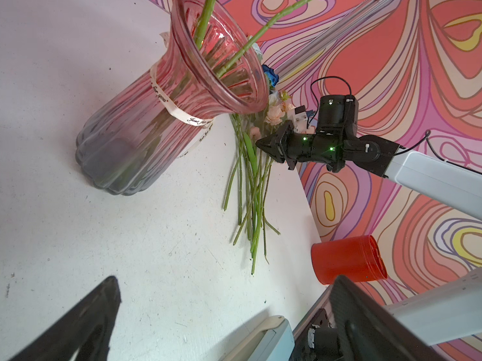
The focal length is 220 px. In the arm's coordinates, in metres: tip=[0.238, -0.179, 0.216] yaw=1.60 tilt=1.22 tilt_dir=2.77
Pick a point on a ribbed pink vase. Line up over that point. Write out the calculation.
Ribbed pink vase: at (131, 138)
Spot straight below the gripper: (71, 307)
Offset right in the picture: about -0.021 m, after correcting for the viewing angle (in raw pixels, the point is right of the landing spot)
Offset up in the picture: about 0.125 m
Picture right, in the arm's axes = (cos(yaw), sin(yaw)) = (cos(1.60), sin(1.60)) = (-0.029, 1.000)
Picture up, in the arm's axes = (-sin(yaw), cos(yaw)) = (-1.000, -0.029)
Move = offset right * picture right + offset up * picture up = -0.021 * (-0.029, 1.000) + 0.125 * (-1.000, -0.029) = (-0.124, -0.025) m
New position = tip + move = (0.238, -0.179) + (-0.124, -0.025) = (0.114, -0.204) m
Distance to move = sqrt((-0.124)^2 + (-0.025)^2) = 0.126 m
Already lined up (within 0.02 m)? 0.126 >= 0.02, so no
